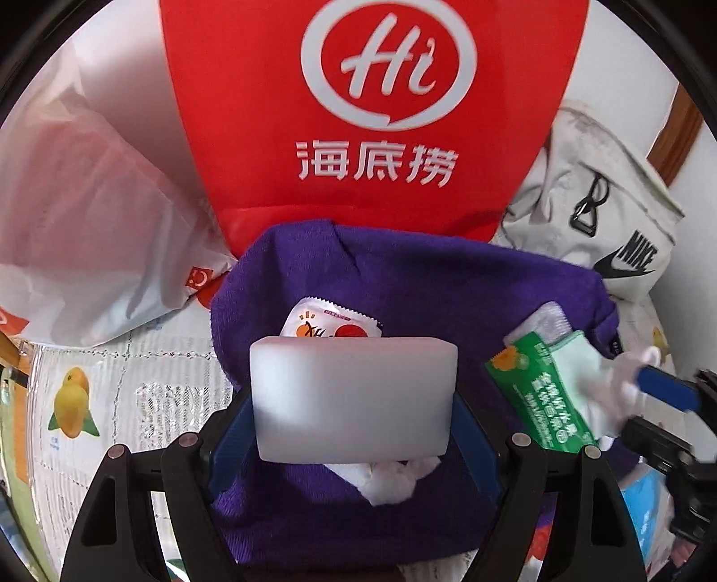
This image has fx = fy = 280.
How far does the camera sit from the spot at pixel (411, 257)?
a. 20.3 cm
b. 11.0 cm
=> a
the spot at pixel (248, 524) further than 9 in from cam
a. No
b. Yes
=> a
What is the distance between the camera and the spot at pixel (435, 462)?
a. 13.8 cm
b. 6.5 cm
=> a
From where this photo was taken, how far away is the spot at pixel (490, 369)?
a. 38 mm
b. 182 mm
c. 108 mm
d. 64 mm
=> b
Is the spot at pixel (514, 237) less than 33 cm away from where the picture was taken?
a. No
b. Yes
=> b
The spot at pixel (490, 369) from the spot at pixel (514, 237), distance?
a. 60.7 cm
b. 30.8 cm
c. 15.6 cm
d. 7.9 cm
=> c
